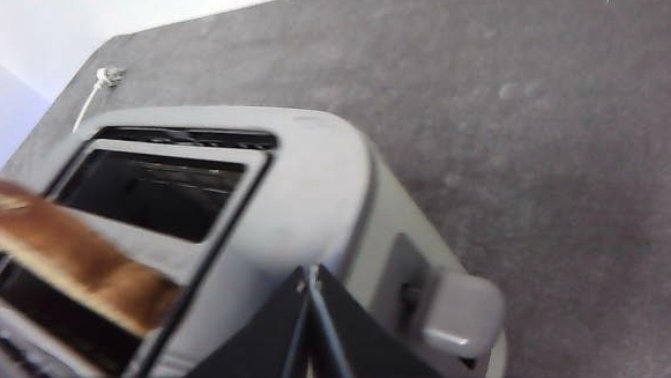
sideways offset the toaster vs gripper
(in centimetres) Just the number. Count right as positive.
-2.1

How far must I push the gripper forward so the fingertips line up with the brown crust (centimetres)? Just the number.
6.0

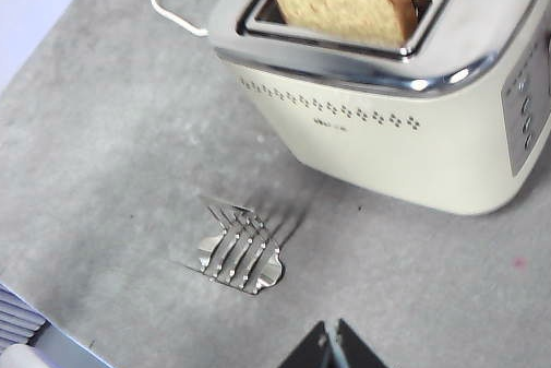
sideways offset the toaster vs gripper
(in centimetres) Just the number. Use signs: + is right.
+6.9

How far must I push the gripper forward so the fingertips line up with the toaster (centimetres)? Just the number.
22.2

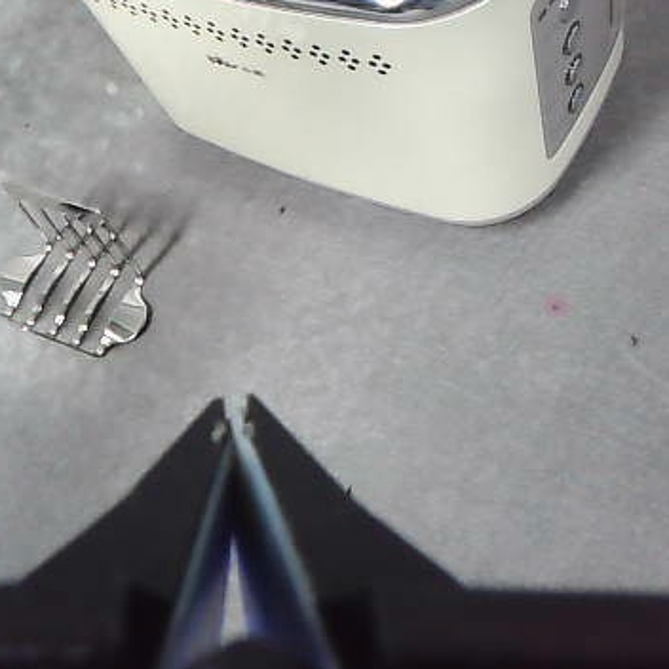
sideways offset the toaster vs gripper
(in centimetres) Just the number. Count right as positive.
+7.0

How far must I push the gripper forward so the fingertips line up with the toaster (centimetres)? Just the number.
22.6

